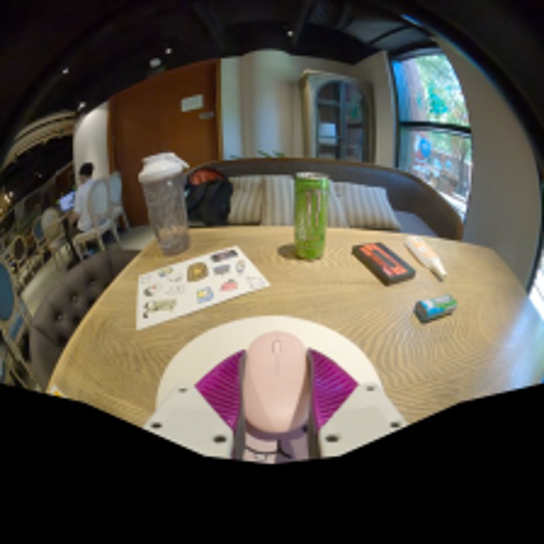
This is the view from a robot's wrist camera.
### Determine whether the spot at column 219, row 149 is positioned at a distance of less than 20 ft from the camera. Reply YES or NO.
YES

### Q: distance between the spot at column 178, row 324 and the spot at column 219, row 149?
9.1 ft

### Distance of the spot at column 256, row 139 from the lens?
7.7 ft

### Is the spot at column 304, row 248 located more distant from the camera compared to the spot at column 224, row 180? Reply YES or NO.
NO

